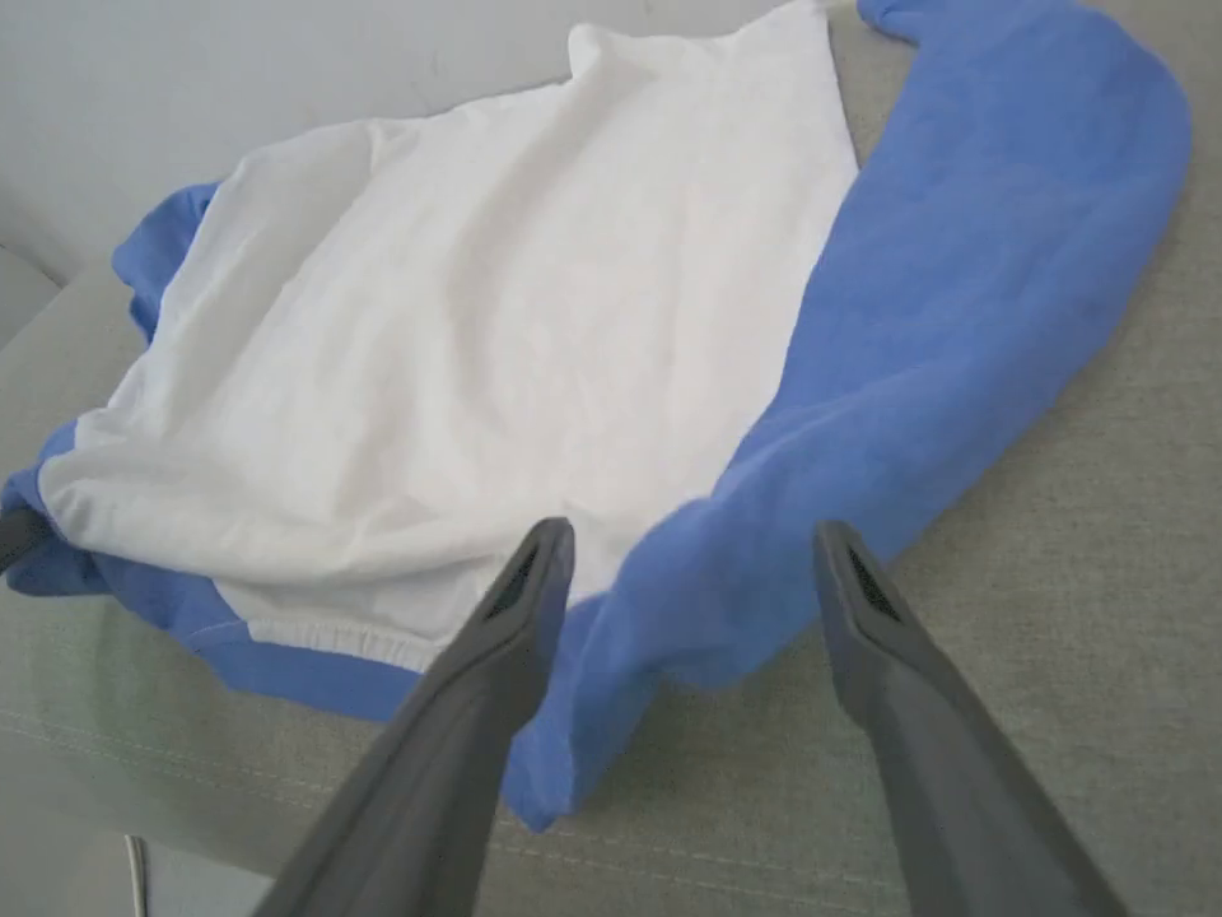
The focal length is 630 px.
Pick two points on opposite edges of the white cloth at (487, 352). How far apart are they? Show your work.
Actual size ≈ 27.3 cm
Opposite edges: (55, 520), (831, 219)
Size in pixels = √((831 - 55)² + (520 - 219)²) = 832 px
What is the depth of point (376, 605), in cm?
18.6
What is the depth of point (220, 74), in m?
0.623
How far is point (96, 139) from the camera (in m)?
0.701
